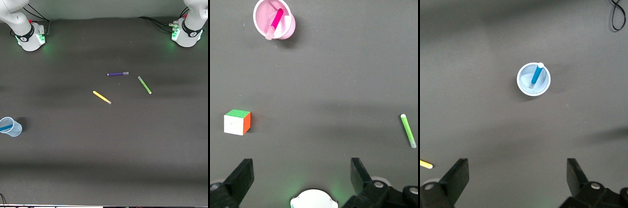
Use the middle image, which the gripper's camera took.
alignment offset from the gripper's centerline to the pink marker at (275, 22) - 82 mm left / 245 mm up.
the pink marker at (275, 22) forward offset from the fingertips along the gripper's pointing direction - 269 mm.
